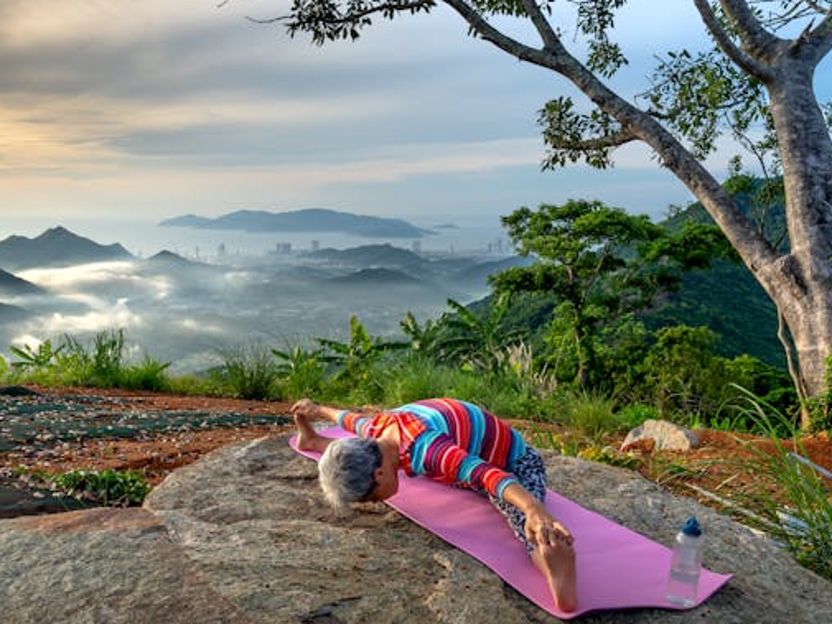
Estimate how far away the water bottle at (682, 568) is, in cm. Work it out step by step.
Opposite edges: (691, 516), (680, 608)
Physical size ≈ 35.0 cm
Apparent size = sqrt((691 - 680)^2 + (608 - 516)^2) = 93 px
Focal length ≈ 830 px
Distance = focal length * physical size / apparent size = 830 * 35.0 / 93 = 312.4 cm
